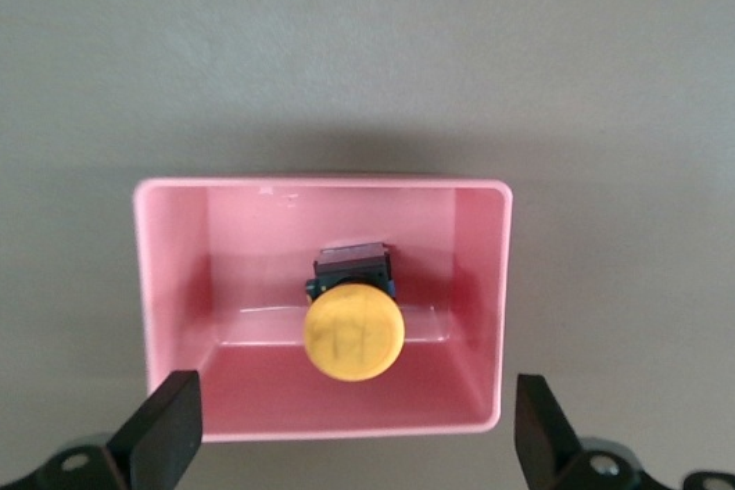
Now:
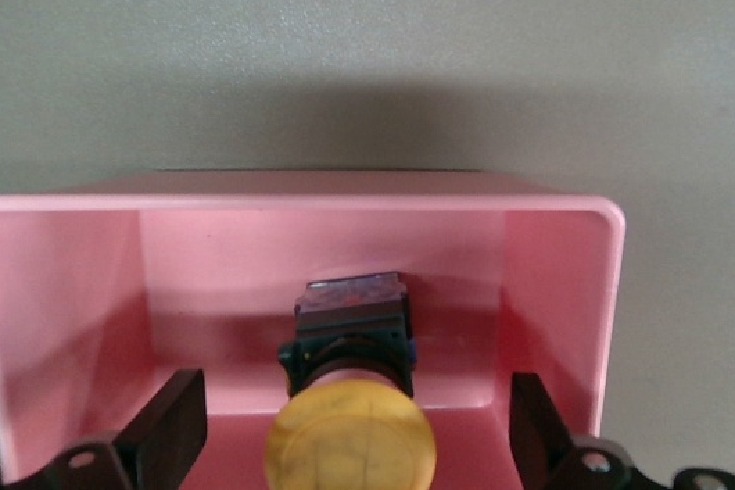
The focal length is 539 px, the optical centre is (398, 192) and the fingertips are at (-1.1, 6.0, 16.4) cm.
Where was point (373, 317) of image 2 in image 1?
[366, 264]
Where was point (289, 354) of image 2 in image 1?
[312, 286]
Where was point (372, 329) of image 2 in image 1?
[365, 271]
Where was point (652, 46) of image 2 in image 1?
[551, 91]
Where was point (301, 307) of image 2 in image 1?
[318, 261]
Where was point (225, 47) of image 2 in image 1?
[268, 91]
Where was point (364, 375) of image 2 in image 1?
[362, 285]
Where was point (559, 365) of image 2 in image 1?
[482, 295]
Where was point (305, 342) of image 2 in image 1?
[322, 279]
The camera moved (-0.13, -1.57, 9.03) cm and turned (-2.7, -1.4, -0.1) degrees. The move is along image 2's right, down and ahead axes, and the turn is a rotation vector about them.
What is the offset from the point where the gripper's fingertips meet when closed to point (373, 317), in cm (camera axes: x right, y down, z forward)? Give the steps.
Same point in image 1: (366, 264)
Lens distortion: small
With the camera's turn undone = (366, 264) rotated by (2.7, 1.4, 0.1) degrees = (379, 238)
Disparity in y = 238 - 317 = -79 px
Pixels from centre = 238 - 192 = 46 px
Depth = (focal length * move down - pixels from centre * move ahead) / disparity = (539 * (-1.57) - 46 * 9.03) / (-79) = (-846.23 - 415.38) / (-79) = -1261.61 / (-79) = 16.0 cm
Right of the camera = (x - centre x) * depth / focal length = (373 - 398) * 16.0 / 539 = -0.7 cm
Down from the camera = (y - centre y) * depth / focal length = (317 - 192) * 16.0 / 539 = 3.7 cm
From the fingertips = (right, down, depth) - fingertips = (-0.7, 3.7, 16.0) - (-1.1, 6.0, 16.4) = (0.4, -2.3, -0.4) cm
Between the fingers? no
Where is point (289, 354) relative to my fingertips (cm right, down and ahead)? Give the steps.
Same point in image 1: (312, 286)
Lens distortion: small
With the camera's turn undone = (312, 286) rotated by (2.7, 1.4, 0.1) degrees = (326, 260)
Disparity in y = 260 - 354 = -94 px
Pixels from centre = 260 - 192 = 68 px
Depth = (focal length * move down - pixels from centre * move ahead) / disparity = (539 * (-1.57) - 68 * 9.03) / (-94) = (-846.23 - 614.04) / (-94) = -1460.27 / (-94) = 15.5 cm
Right of the camera = (x - centre x) * depth / focal length = (289 - 398) * 15.5 / 539 = -3.1 cm
Down from the camera = (y - centre y) * depth / focal length = (354 - 192) * 15.5 / 539 = 4.7 cm
From the fingertips = (right, down, depth) - fingertips = (-3.1, 4.7, 15.5) - (-1.1, 6.0, 16.4) = (-2.0, -1.3, -0.9) cm
Between the fingers? maybe
